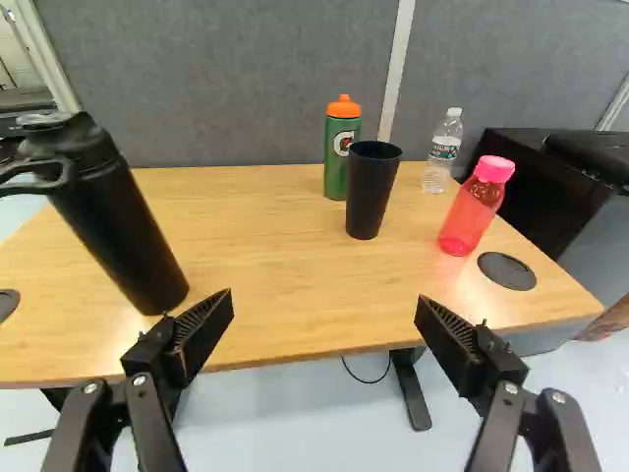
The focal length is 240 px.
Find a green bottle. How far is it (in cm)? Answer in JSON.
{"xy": [336, 158], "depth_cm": 51.9}
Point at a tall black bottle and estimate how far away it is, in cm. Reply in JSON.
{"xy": [118, 227], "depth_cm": 23.5}
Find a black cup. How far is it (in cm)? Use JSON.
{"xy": [371, 192], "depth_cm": 39.8}
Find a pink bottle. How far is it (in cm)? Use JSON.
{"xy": [475, 208], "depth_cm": 38.1}
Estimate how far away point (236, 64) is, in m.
0.598
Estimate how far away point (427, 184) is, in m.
0.625
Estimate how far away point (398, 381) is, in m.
0.908
